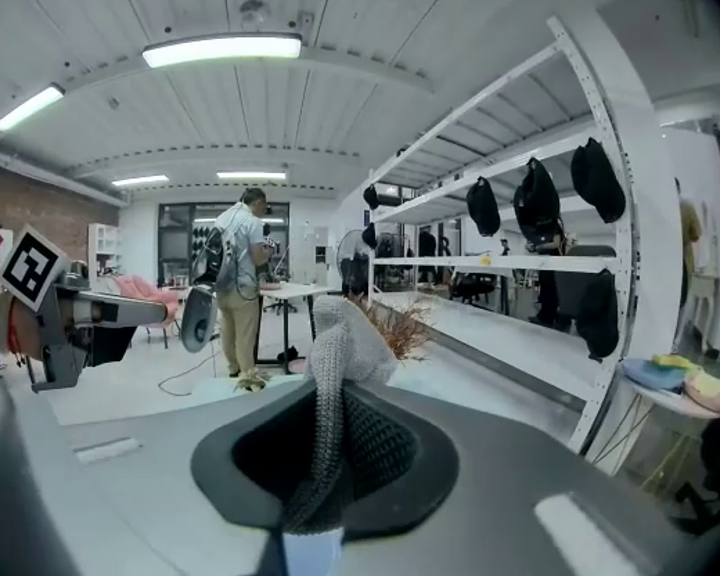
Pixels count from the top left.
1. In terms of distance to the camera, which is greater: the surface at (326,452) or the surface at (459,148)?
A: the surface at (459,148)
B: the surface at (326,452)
A
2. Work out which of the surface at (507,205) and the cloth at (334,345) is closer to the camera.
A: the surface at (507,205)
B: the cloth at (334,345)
B
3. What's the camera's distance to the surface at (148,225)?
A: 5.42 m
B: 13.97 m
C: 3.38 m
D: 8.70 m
C
